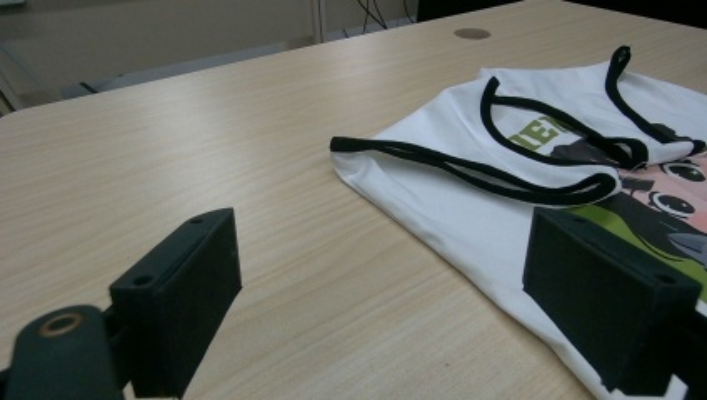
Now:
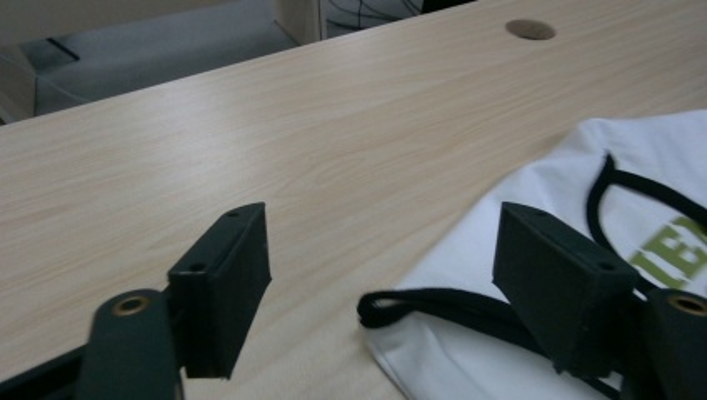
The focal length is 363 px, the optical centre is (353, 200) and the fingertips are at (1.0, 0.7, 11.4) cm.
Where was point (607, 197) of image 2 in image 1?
[500, 109]
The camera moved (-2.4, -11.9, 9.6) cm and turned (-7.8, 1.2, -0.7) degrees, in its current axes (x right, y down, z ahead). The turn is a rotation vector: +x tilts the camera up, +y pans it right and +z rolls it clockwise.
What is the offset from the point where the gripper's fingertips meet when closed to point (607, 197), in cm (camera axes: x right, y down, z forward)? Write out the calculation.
Match in image 1: (500, 109)
Lens distortion: small
Without the rotation = (500, 109) rotated by (7.8, -1.2, 0.7) degrees = (499, 57)
Disparity in y = 57 - 197 = -140 px
Pixels from centre = 57 - 200 = -143 px
Depth = (focal length · move down - pixels from centre · move ahead) / disparity = (363 · (-11.9) - (-143) · 9.6) / (-140) = (-4319.7 - (-1372.8)) / (-140) = -2946.9 / (-140) = 21.0 cm
Right of the camera = (x - centre x) · depth / focal length = (607 - 353) · 21.0 / 363 = 14.7 cm
Down from the camera = (y - centre y) · depth / focal length = (197 - 200) · 21.0 / 363 = -0.2 cm
From the fingertips = (right, down, depth) - fingertips = (14.7, -0.2, 21.0) - (1.0, 0.7, 11.4) = (13.7, -0.9, 9.6) cm
Between the fingers? no
